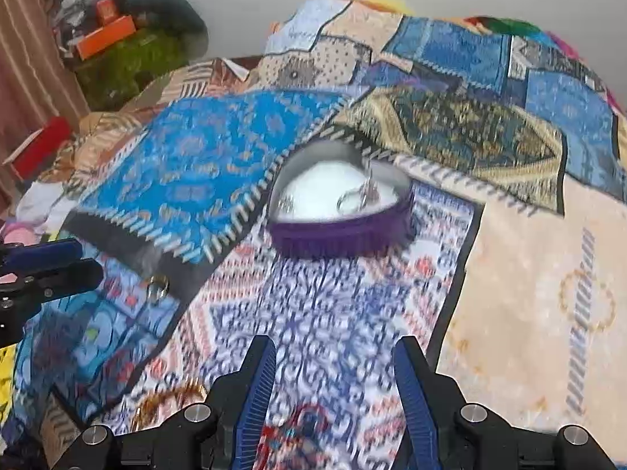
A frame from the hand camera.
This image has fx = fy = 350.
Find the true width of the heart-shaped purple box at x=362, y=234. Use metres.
0.096m
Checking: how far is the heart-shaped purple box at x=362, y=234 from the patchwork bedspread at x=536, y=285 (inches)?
5.2in
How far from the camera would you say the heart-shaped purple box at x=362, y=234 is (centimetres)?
22.0cm
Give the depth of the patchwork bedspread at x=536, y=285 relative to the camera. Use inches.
8.7in
